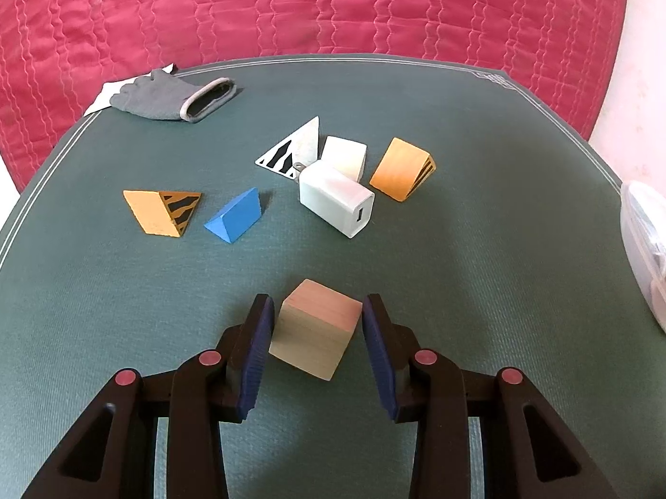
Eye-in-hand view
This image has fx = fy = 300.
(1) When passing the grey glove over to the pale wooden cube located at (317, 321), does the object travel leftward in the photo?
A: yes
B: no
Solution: B
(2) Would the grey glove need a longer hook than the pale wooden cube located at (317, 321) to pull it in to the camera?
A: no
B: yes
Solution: B
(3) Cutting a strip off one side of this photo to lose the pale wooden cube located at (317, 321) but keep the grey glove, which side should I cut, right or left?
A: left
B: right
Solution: B
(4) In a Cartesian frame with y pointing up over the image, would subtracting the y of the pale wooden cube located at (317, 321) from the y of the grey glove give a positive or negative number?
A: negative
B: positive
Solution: B
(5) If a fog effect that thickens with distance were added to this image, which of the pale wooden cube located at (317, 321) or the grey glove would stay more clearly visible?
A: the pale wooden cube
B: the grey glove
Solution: A
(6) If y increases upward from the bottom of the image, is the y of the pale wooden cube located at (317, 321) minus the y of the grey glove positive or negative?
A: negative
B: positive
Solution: A
